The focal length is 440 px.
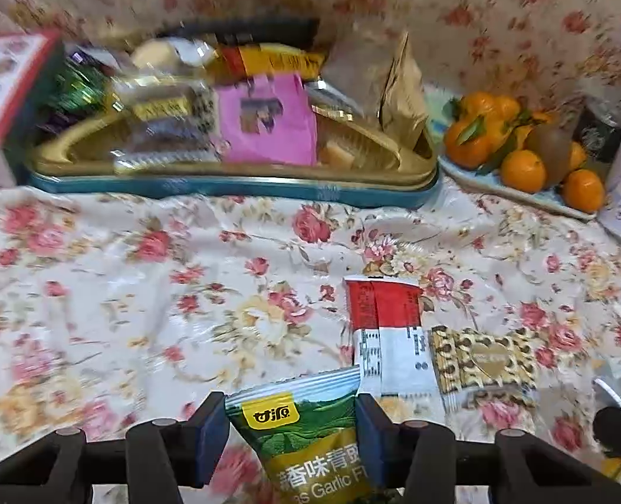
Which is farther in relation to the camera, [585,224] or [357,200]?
[585,224]

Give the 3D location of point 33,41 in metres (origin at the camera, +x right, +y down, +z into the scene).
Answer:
(-0.225, -0.183, 0.282)

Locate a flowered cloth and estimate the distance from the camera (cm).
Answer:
[54,294], 23.1 cm

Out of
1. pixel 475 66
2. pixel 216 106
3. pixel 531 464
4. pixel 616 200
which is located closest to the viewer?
pixel 531 464

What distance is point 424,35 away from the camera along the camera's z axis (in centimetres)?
38.3

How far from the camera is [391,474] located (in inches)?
3.63

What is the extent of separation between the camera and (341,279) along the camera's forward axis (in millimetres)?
277

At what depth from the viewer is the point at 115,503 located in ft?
0.561

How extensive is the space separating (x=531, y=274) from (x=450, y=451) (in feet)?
0.895

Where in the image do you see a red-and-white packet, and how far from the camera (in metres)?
(387, 335), 0.244 metres

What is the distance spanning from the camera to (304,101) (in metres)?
0.304

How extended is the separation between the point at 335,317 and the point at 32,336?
18.0 cm

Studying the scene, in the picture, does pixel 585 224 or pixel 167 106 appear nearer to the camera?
pixel 167 106

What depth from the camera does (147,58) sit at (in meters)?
0.317

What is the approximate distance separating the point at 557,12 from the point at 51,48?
43.6 cm

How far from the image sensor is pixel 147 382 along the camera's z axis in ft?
0.699

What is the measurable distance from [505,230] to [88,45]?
399mm

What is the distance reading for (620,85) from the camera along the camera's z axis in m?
0.360

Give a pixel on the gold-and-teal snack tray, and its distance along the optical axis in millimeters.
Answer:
[231, 185], 280 millimeters

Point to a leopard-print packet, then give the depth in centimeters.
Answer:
[485, 362], 23.8 centimeters

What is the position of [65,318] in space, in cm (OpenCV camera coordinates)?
(-14.1, 3.6, 22.4)

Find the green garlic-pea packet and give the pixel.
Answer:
[319,447]
